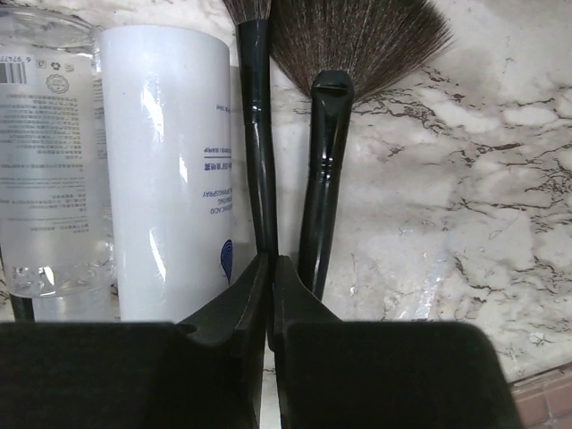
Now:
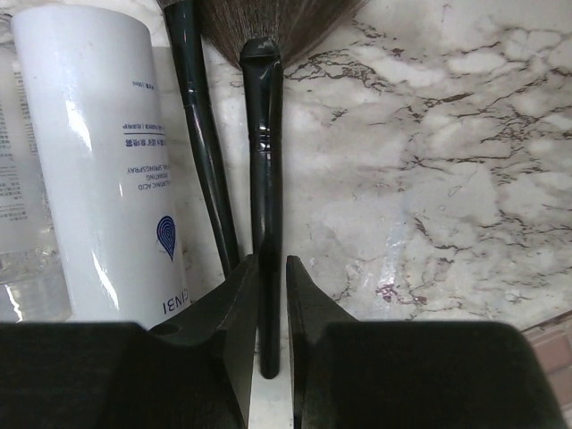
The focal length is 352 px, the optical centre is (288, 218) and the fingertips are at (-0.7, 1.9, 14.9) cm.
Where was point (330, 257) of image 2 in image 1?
[371, 287]
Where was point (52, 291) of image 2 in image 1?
[95, 305]
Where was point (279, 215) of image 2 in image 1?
[329, 244]
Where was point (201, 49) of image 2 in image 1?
[268, 72]
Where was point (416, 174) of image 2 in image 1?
[461, 215]
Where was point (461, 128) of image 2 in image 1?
[508, 176]
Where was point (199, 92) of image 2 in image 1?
[263, 115]
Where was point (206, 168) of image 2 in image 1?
[260, 190]
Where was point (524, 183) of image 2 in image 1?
[559, 233]
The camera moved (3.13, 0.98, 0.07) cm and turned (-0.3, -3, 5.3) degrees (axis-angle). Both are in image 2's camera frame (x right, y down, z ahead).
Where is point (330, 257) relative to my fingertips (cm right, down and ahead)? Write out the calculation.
Match in image 1: (371, 287)
Lens distortion: small
Without the rotation = (371, 287) rotated by (0.3, 3, -5.3) degrees = (397, 277)
Parallax in x = 397 - 330 = 67 px
Pixels from centre = 397 - 288 = 109 px
Depth = (focal length * move right - pixels from centre * move ahead) / parallax = (352 * 3.13 - 109 * 0.07) / 67 = (1101.76 - 7.63) / 67 = 1094.13 / 67 = 16.3 cm
Right of the camera = (x - centre x) * depth / focal length = (330 - 288) * 16.3 / 352 = 1.9 cm
Down from the camera = (y - centre y) * depth / focal length = (257 - 218) * 16.3 / 352 = 1.8 cm
From the fingertips = (right, down, depth) - fingertips = (1.9, 1.8, 16.3) - (-0.7, 1.9, 14.9) = (2.6, -0.1, 1.4) cm
Would the fingertips close on that exact spot? maybe
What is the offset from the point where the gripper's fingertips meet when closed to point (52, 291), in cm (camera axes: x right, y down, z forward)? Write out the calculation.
Match in image 1: (95, 305)
Lens distortion: small
Without the rotation = (95, 305) rotated by (0.3, 3, -5.3) degrees = (127, 317)
Parallax in x = 127 - 52 = 75 px
Pixels from centre = 127 - 288 = -161 px
Depth = (focal length * move right - pixels from centre * move ahead) / parallax = (352 * 3.13 - (-161) * 0.07) / 75 = (1101.76 - (-11.27)) / 75 = 1113.03 / 75 = 14.8 cm
Right of the camera ~ -10.1 cm
Down from the camera ~ 3.1 cm
From the fingertips = (right, down, depth) - fingertips = (-10.1, 3.1, 14.8) - (-0.7, 1.9, 14.9) = (-9.4, 1.2, -0.1) cm
Would the fingertips close on that exact spot? no
